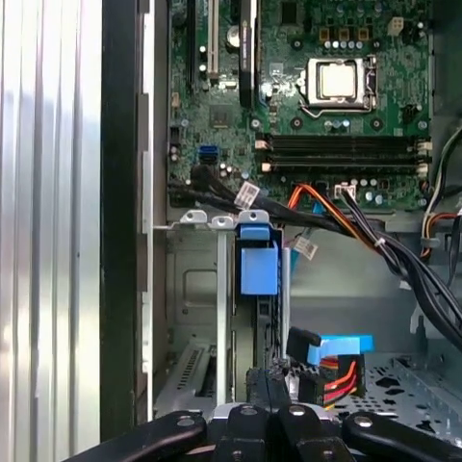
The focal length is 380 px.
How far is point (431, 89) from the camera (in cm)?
36.2
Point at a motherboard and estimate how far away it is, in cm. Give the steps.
Position in the image: (293, 91)
Opposite edges: (170, 105), (429, 105)
Apparent size = 429 - 170 = 259 px
Actual size: about 24.3 cm
Depth = focal length * actual size / apparent size = 380 * 24.3 / 259 = 35.7 cm
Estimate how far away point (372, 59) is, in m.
0.354
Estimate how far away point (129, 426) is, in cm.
20.2
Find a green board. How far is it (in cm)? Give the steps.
Position in the image: (207, 115)
Opposite edges: (171, 105), (428, 105)
Apparent size = 428 - 171 = 257 px
Actual size: about 24.2 cm
Depth = focal length * actual size / apparent size = 380 * 24.2 / 257 = 35.8 cm
